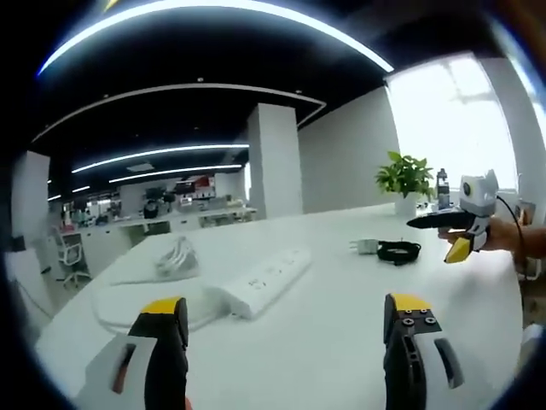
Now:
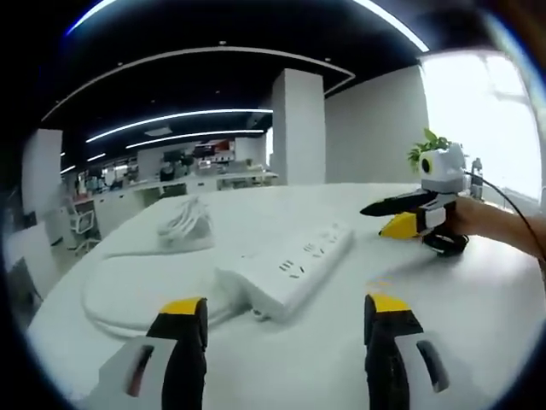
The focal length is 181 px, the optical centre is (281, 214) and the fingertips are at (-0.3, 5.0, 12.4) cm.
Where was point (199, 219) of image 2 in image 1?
[188, 254]
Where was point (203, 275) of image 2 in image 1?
[193, 294]
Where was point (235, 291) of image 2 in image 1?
[217, 302]
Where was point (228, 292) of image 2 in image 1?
[213, 303]
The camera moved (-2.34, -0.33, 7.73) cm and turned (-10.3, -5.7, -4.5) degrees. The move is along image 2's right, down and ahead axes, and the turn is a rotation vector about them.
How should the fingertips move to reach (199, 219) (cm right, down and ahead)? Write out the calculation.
In image 1: (188, 254)
Lens distortion: too large to triangulate
Estimated depth ≈ 29.9 cm
Right of the camera ≈ -14.6 cm
Down from the camera ≈ 1.0 cm
Offset = (right, down, depth) - fingertips = (-14.6, 1.0, 29.9) - (-0.3, 5.0, 12.4) = (-14.3, -4.0, 17.5) cm
Is that point where the fingertips would close? no
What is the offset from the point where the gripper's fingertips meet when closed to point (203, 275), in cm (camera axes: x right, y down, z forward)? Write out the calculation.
In image 1: (193, 294)
Lens distortion: too large to triangulate
Estimated depth ≈ 19.8 cm
Right of the camera ≈ -9.5 cm
Down from the camera ≈ 7.5 cm
Offset = (right, down, depth) - fingertips = (-9.5, 7.5, 19.8) - (-0.3, 5.0, 12.4) = (-9.2, 2.5, 7.4) cm
Is that point where the fingertips would close? no
